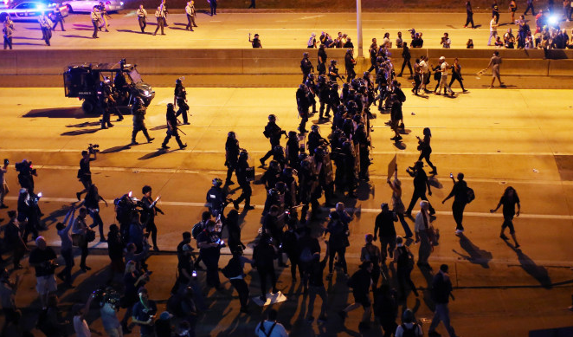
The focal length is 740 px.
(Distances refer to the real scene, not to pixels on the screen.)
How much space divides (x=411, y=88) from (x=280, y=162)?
12.8 meters

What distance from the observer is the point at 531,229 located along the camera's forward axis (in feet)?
53.7

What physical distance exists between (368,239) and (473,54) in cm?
2039

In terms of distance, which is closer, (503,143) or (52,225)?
(52,225)

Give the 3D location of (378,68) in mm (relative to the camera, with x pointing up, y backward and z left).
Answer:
(3582, -26209, -3289)

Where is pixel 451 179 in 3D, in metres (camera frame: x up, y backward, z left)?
(-0.30, -19.53, -4.39)

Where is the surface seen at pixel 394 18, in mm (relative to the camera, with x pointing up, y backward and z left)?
(8802, -43165, -6335)

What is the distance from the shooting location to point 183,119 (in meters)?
24.7

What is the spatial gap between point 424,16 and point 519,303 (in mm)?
32381

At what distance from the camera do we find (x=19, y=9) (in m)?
45.7

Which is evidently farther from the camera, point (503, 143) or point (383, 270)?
point (503, 143)

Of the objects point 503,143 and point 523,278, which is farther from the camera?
point 503,143

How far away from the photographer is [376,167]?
67.4ft

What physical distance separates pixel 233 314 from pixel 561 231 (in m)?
7.72

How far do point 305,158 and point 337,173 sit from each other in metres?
1.70

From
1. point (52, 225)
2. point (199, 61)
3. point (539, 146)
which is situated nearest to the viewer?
point (52, 225)

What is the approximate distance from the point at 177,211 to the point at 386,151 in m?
6.99

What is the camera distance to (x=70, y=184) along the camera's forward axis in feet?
65.4

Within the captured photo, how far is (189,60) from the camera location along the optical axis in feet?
106

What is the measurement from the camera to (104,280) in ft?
48.3

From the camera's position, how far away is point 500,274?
1453cm

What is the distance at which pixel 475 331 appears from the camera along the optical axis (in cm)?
1255

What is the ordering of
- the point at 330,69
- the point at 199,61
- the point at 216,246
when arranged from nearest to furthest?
the point at 216,246 < the point at 330,69 < the point at 199,61
